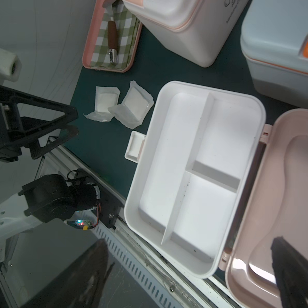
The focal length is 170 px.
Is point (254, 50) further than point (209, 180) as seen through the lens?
No

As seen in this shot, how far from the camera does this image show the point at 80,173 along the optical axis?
0.56 meters

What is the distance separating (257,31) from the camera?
0.553 feet

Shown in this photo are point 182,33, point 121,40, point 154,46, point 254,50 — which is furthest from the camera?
point 121,40

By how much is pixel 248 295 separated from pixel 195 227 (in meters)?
0.09

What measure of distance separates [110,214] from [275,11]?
486 millimetres

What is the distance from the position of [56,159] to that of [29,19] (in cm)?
37.7

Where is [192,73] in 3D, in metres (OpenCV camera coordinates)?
(0.091, -0.174, 0.388)

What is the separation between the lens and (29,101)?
0.716 feet

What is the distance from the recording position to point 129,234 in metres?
0.45

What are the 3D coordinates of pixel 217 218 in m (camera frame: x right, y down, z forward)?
(0.087, 0.081, 0.222)

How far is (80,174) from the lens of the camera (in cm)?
55.8

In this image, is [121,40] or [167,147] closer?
[167,147]

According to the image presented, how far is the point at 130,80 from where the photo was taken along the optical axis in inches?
19.67

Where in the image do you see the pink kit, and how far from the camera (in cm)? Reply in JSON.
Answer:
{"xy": [194, 173], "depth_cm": 24.3}

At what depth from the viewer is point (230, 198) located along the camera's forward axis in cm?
21.3

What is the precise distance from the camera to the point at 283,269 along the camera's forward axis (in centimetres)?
7.4

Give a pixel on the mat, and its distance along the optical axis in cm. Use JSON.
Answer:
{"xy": [103, 151], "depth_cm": 53.5}

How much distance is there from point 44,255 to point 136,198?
53.9cm
